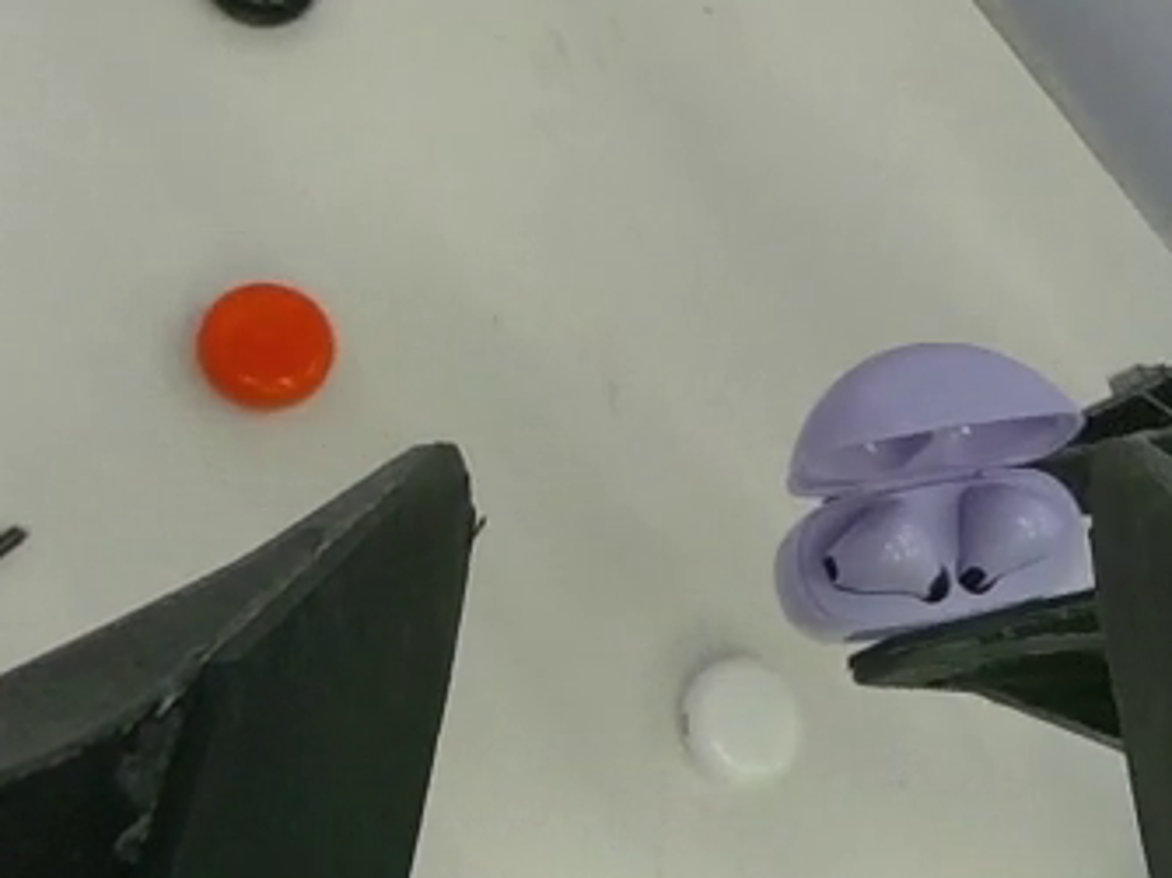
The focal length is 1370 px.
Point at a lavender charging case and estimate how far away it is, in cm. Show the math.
Pixel: (932, 529)
Edge pixels: (918, 348), (937, 620)
Span in pixels = √((937 - 918)² + (620 - 348)²) = 273 px
Real span ≈ 4.2 cm
Distance = focal length × real span / span in pixels = 1370 × 4.2 / 273 = 21.1 cm
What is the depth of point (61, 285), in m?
0.492
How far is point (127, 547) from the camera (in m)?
0.463
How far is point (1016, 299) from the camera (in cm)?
72.3
